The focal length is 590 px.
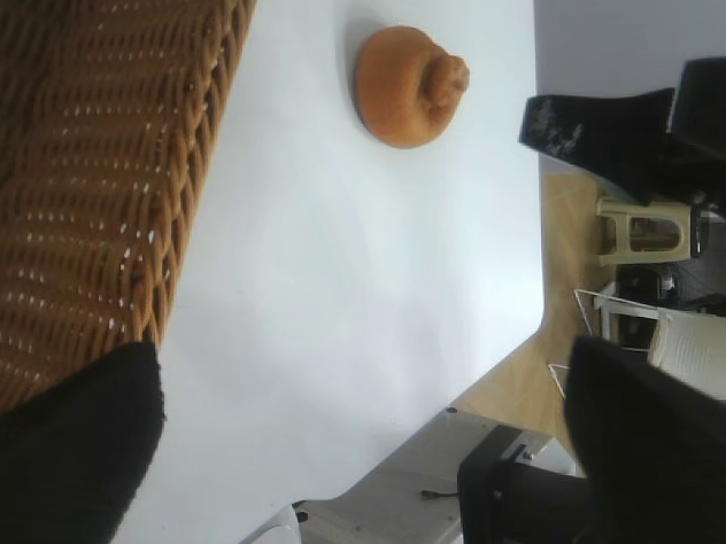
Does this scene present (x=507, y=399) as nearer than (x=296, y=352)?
No

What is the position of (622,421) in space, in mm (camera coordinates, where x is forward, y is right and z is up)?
(103, 45, -26)

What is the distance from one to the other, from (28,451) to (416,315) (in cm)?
45.7

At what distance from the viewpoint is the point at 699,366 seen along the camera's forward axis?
2.539 metres

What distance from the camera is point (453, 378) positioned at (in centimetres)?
58.8

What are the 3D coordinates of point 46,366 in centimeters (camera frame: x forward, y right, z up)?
(20.3, -10.6, -3.2)

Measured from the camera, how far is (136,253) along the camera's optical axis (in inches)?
7.80

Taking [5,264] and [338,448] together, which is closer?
[5,264]

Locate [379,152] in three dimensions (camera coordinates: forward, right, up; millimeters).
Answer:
(464, 13, 94)

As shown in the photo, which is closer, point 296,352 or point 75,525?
point 75,525

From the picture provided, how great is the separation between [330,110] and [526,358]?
2.525 m

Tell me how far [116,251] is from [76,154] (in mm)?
49

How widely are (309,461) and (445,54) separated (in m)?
0.307

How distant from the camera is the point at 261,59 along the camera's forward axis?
36.4cm

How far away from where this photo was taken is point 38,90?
0.236m

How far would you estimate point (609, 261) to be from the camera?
3.396 metres

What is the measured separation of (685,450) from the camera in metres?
0.085

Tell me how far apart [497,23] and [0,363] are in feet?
1.794

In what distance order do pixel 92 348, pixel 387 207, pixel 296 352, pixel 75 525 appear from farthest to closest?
pixel 387 207, pixel 296 352, pixel 92 348, pixel 75 525

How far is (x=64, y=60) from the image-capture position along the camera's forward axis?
0.241 m

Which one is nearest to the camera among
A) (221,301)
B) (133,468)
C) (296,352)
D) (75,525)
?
(75,525)

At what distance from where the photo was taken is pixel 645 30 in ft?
2.423

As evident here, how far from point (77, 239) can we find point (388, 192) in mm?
298
